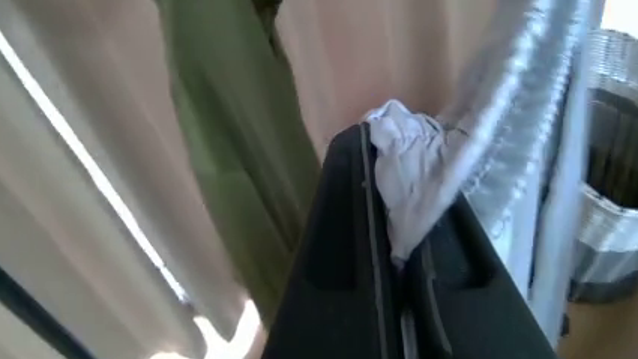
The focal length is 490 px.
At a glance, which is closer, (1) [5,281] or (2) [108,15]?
(1) [5,281]

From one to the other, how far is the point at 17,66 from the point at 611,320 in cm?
119.2

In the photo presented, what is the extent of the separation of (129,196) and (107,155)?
3.20 inches

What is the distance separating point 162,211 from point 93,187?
0.416ft

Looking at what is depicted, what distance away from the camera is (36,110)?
2.015 ft

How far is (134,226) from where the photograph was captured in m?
0.786

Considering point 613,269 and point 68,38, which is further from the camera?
point 613,269

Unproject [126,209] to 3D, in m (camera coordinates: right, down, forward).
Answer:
(-0.293, 0.045, 0.763)

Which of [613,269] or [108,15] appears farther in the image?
[613,269]

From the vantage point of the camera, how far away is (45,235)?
2.396ft

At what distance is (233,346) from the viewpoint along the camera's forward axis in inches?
42.02

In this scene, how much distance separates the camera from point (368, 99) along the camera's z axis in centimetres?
92.4

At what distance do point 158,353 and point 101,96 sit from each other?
56.4 centimetres

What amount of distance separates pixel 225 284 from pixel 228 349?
169 mm

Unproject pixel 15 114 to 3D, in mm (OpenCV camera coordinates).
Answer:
(-368, -79, 605)

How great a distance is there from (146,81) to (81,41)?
100mm

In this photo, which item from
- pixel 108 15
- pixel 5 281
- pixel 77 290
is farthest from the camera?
pixel 77 290

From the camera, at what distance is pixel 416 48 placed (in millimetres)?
910

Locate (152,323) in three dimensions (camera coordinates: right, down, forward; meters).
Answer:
(-0.307, 0.267, 0.926)

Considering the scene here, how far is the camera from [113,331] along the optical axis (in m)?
0.907

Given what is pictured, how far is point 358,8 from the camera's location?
0.795 m

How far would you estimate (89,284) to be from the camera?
0.818m

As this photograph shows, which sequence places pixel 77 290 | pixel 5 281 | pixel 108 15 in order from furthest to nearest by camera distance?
pixel 77 290 → pixel 108 15 → pixel 5 281
